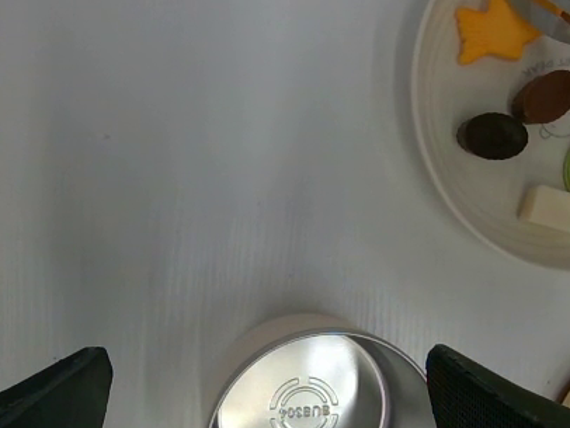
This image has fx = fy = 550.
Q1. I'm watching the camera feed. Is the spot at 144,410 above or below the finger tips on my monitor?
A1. In the shot, the spot at 144,410 is below the finger tips.

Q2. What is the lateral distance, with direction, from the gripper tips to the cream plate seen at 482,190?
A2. Around 12.3 centimeters right.

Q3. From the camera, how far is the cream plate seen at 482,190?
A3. Around 30.8 centimeters.

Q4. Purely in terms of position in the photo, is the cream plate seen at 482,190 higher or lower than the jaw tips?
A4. The cream plate seen at 482,190 is higher in the photo.

